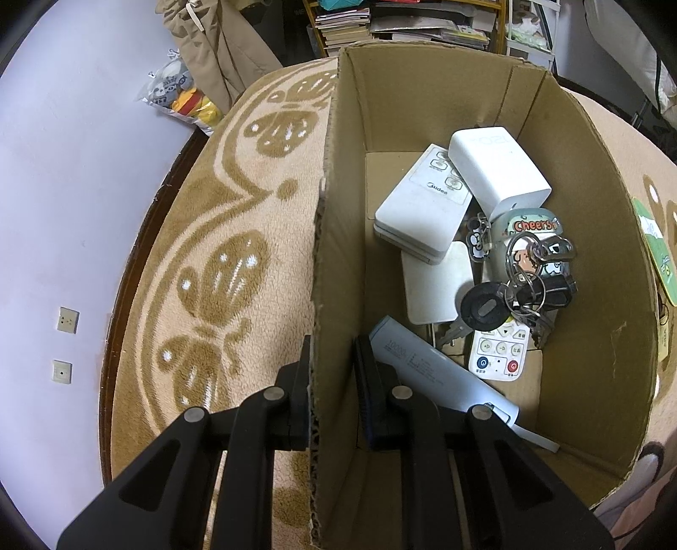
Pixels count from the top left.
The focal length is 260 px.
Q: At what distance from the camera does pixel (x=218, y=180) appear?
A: Looks like 27.3 centimeters.
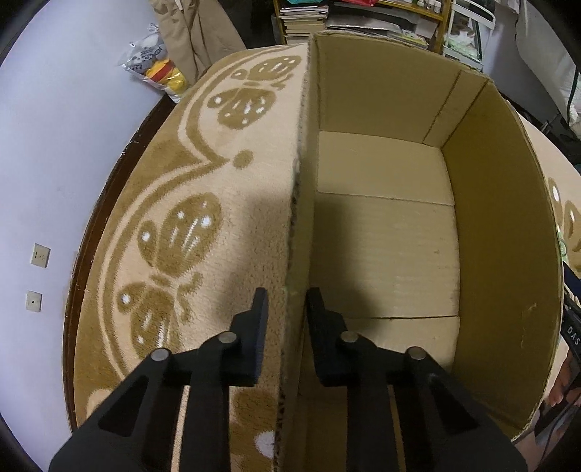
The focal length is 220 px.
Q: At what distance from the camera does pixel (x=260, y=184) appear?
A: Looks like 20.6 centimeters.
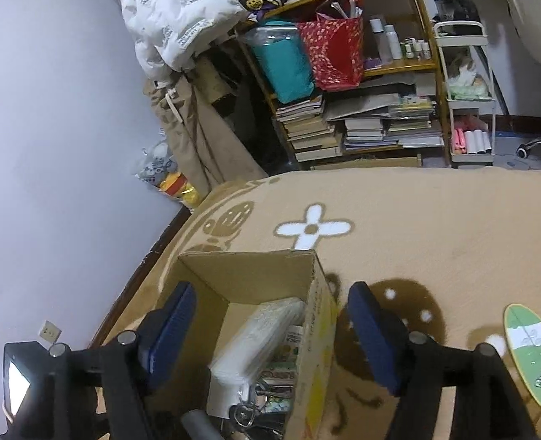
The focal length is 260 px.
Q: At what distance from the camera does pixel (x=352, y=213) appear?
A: Looks like 34.9 centimeters.
